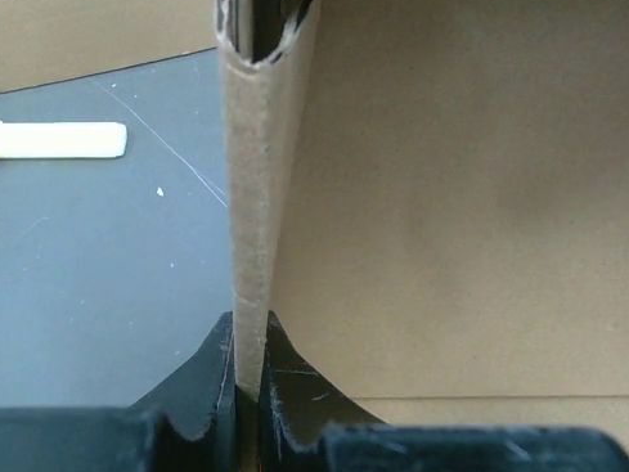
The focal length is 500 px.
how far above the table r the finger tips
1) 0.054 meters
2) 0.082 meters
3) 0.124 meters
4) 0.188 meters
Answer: 2
